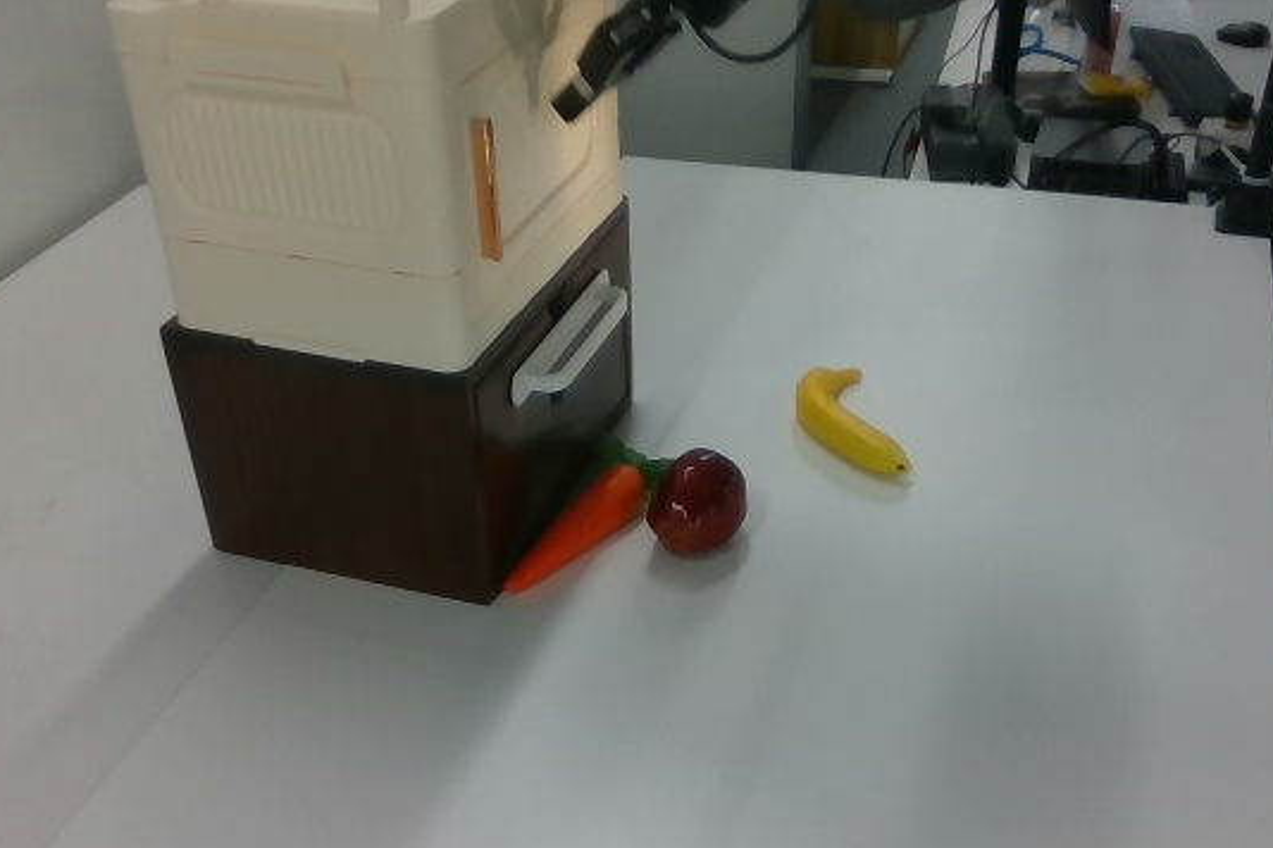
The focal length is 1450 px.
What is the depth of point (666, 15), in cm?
99.7
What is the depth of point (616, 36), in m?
0.99
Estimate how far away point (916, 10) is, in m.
0.86
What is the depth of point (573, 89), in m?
1.06
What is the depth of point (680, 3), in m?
0.99
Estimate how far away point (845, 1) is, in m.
0.88
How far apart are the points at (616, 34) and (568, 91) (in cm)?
8.5
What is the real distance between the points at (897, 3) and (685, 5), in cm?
18.5
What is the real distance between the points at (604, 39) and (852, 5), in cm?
19.0
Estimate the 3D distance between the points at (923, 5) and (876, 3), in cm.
2.8
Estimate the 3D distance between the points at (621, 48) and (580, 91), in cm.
7.9
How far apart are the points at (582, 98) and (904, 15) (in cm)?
28.4
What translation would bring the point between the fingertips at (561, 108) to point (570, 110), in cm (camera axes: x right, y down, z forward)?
0.8, 0.5, -1.2
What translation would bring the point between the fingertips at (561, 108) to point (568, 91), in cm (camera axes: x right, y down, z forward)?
0.6, -0.6, -2.2
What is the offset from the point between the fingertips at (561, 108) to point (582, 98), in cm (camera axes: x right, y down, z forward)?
1.6, -0.2, -1.8
